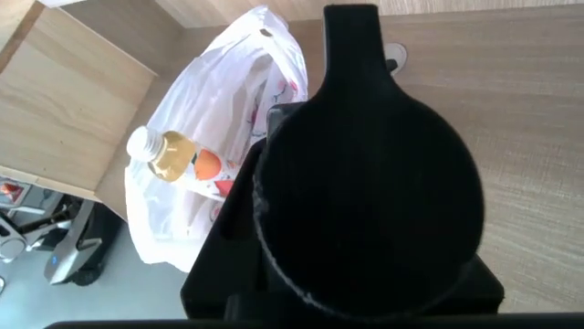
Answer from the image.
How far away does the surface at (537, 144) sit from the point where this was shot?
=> 12.1 inches
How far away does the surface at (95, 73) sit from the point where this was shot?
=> 25.8 inches
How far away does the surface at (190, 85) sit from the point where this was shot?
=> 17.7 inches
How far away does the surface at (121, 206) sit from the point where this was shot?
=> 24.6 inches
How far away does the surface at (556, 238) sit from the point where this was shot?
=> 10.7 inches
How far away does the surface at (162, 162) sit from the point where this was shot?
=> 14.0 inches
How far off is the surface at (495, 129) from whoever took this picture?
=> 13.1 inches
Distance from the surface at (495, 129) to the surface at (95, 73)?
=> 29.7 inches
